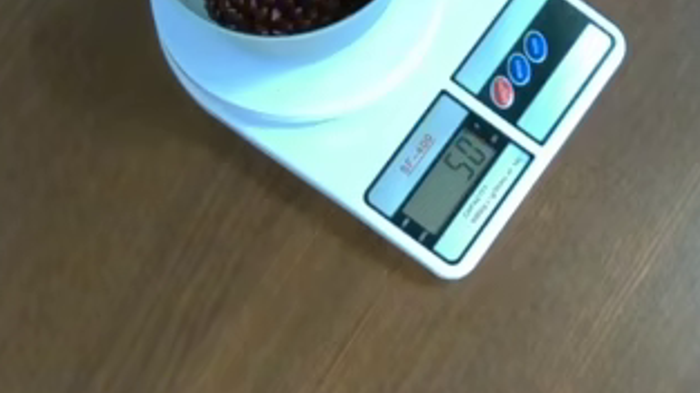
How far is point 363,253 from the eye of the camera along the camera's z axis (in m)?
0.363

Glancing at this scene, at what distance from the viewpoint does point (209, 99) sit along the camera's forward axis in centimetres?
36.2

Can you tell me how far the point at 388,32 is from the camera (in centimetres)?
35.0

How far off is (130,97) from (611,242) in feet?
0.851

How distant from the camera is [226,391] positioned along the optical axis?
1.150 feet

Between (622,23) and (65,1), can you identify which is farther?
(65,1)

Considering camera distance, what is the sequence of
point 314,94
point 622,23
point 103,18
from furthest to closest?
point 103,18 → point 622,23 → point 314,94

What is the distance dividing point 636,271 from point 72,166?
29.3 cm

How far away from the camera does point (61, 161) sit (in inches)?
15.40

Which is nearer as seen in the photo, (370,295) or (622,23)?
(370,295)

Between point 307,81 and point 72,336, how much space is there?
173mm

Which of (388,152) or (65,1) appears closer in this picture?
(388,152)

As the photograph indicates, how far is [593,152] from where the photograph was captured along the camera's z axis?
0.366 meters

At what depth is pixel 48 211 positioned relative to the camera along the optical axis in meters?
0.385

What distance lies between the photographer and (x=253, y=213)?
0.374 metres

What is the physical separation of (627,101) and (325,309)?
0.187 meters

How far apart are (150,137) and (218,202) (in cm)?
5.1

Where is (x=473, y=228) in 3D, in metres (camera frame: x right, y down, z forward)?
(0.059, 0.016, 0.345)

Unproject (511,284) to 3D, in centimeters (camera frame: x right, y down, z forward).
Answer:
(7.9, 4.4, 35.2)

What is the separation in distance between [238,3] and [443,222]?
0.139m

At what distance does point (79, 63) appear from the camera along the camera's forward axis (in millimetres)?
405

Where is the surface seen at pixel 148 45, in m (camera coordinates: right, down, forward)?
(-0.107, -0.079, 0.405)

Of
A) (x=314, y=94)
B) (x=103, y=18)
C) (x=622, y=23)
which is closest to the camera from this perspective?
(x=314, y=94)
